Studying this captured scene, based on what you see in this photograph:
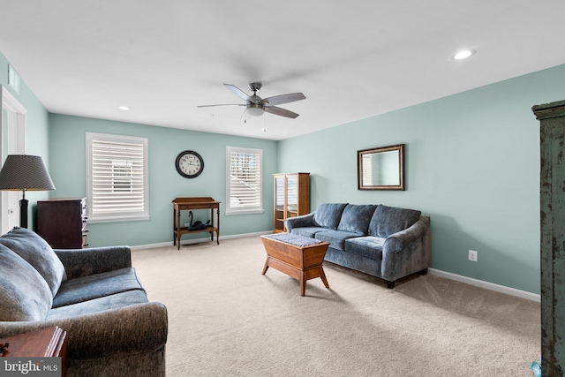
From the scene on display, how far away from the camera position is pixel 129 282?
6.59 feet

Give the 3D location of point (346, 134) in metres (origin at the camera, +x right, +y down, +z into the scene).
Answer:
(1.20, -1.01, 5.04)

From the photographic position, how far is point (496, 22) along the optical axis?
1.96 meters

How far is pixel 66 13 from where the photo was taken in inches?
73.2

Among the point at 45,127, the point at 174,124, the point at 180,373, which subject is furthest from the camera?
the point at 174,124

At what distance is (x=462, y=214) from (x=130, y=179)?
536 centimetres

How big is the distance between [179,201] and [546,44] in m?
5.53

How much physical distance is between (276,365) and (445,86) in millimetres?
3406

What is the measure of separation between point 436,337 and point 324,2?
2.58 metres

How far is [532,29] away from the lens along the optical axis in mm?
2041

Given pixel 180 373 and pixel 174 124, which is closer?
pixel 180 373

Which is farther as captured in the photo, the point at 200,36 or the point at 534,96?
the point at 534,96

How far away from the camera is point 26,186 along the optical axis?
86.4 inches

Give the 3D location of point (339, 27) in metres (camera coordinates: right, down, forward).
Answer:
(0.43, -1.21, 2.03)

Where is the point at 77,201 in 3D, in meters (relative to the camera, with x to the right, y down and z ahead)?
(-2.52, 0.16, 3.31)

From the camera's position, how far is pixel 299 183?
5672mm

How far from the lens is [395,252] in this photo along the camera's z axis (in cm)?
307

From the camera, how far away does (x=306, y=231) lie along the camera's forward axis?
442 cm

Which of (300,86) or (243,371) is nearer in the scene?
(243,371)

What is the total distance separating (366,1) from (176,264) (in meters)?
4.00

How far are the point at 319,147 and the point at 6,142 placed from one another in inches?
184

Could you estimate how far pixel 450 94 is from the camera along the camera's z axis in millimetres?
3467

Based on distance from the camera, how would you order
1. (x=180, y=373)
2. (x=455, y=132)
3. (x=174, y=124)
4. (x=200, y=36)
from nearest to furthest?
(x=180, y=373), (x=200, y=36), (x=455, y=132), (x=174, y=124)
